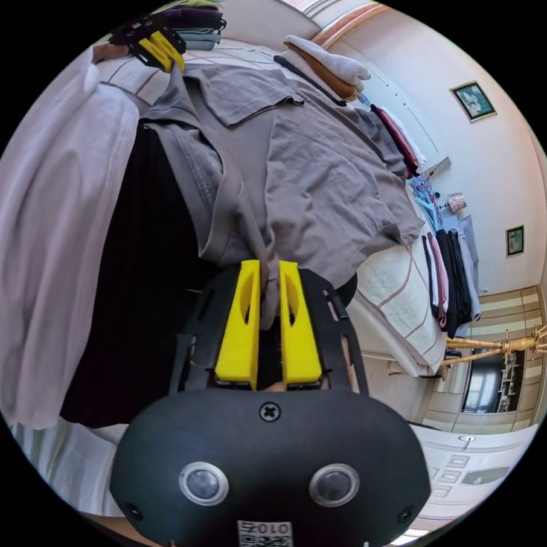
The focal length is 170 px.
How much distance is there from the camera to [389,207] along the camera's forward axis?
0.33 metres

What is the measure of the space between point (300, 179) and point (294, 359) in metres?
0.23

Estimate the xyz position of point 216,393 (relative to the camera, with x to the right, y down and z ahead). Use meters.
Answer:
(-0.020, 0.040, 0.047)

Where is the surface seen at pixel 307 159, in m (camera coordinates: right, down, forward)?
(0.051, -0.174, 0.226)

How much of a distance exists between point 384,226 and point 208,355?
1.086 feet

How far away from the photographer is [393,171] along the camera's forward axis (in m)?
0.47

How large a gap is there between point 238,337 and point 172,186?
168 millimetres

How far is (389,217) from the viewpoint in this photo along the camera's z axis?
280 millimetres

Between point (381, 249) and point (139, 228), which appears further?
point (381, 249)

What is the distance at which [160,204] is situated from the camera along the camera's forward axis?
0.14 metres

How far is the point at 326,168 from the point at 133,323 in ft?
1.05

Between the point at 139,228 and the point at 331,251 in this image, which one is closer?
the point at 139,228

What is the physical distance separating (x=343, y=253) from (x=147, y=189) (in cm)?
24.8

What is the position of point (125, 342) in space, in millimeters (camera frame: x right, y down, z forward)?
(-141, 62, 115)

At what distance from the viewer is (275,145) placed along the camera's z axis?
0.694ft

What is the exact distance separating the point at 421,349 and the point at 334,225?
0.59 meters

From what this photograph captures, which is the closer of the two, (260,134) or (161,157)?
(161,157)

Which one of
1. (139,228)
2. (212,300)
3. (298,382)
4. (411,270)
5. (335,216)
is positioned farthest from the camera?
(411,270)

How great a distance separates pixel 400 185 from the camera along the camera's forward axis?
46.4cm

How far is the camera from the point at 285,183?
0.21m

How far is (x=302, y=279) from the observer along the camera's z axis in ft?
0.35

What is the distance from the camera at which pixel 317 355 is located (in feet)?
0.22

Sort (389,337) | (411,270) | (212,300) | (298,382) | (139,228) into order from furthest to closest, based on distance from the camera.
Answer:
(389,337) > (411,270) > (139,228) > (212,300) > (298,382)
